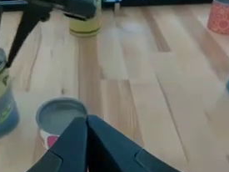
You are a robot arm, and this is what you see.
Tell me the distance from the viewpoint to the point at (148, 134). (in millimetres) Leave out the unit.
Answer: 349
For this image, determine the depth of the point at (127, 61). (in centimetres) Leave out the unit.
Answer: 47.9
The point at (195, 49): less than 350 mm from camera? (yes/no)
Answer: no
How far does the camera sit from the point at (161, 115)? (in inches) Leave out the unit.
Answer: 14.9
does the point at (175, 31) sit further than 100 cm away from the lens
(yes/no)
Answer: no
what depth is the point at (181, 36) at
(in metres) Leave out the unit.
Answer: 0.557
